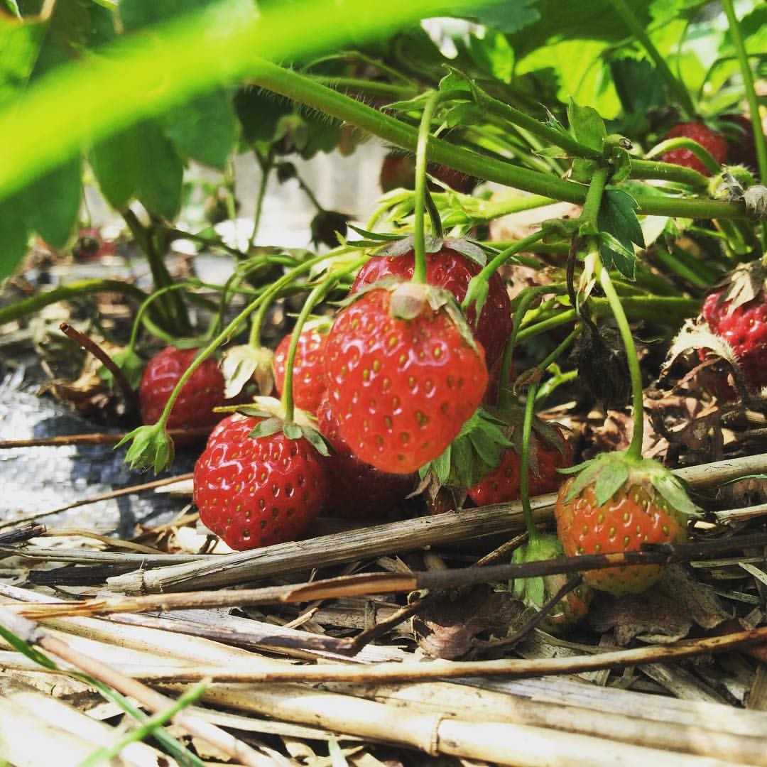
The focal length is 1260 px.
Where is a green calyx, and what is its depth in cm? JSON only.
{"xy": [628, 477], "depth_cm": 25.8}
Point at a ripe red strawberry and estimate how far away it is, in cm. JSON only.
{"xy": [402, 376], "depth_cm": 23.7}
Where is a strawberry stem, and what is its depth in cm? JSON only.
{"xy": [630, 355], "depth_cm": 25.8}
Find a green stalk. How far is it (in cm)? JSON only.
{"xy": [465, 156], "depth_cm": 27.2}
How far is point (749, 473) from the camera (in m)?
0.28
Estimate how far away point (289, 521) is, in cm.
29.6
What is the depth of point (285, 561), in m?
0.28
